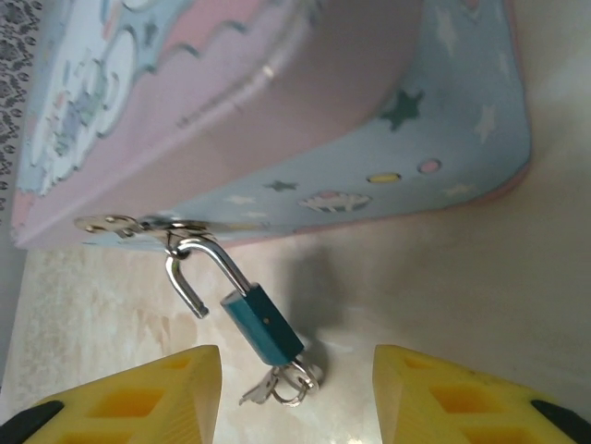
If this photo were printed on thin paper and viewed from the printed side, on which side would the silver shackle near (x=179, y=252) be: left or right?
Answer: Left.
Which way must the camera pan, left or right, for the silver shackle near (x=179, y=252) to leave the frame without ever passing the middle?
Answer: Right.
